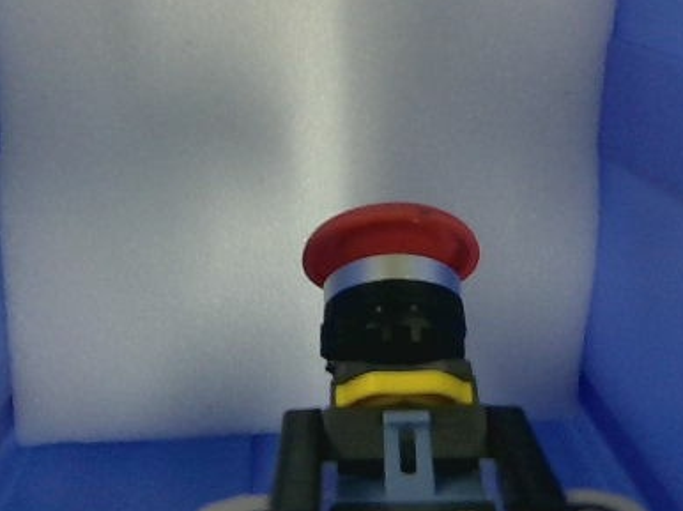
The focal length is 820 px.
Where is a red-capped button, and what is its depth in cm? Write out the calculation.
Location: (386, 227)
Edge pixels: (305, 246), (475, 238)
Apparent size = sqrt((475 - 305)^2 + (246 - 238)^2) = 170 px
True size: about 3.6 cm
Distance from the camera = focal length * true size / apparent size = 820 * 3.6 / 170 = 17.4 cm
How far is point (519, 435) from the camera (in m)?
0.144
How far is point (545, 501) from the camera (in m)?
0.121
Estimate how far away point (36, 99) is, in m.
0.233
